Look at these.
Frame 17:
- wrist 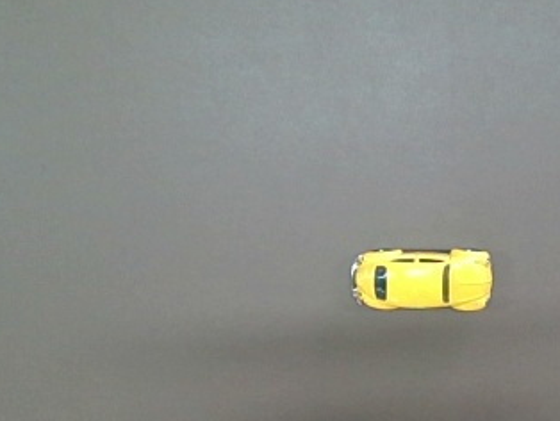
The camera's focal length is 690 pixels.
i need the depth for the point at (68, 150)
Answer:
22.7 in
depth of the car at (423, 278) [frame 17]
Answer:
20.1 in
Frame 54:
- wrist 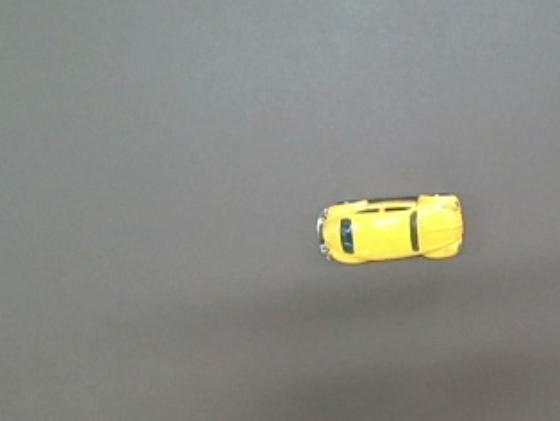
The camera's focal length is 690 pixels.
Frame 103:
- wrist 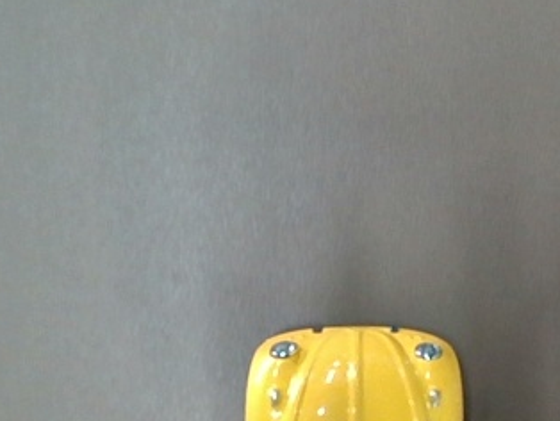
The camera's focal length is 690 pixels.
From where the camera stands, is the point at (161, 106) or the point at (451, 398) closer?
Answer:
the point at (451, 398)
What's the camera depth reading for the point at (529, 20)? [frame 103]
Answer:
6.5 in
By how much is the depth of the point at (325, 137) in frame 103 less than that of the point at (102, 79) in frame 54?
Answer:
15.0 in
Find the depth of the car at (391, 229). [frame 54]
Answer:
19.7 in
